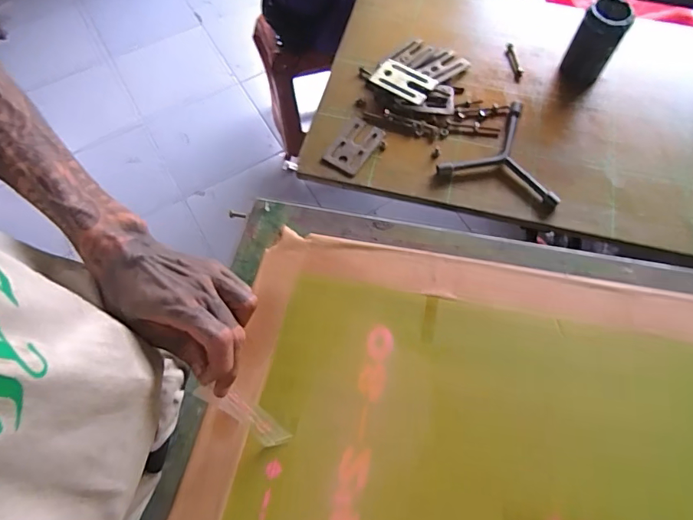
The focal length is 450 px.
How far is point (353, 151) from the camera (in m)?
0.59
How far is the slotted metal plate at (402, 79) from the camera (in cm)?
62.6
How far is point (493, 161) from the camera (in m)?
0.57
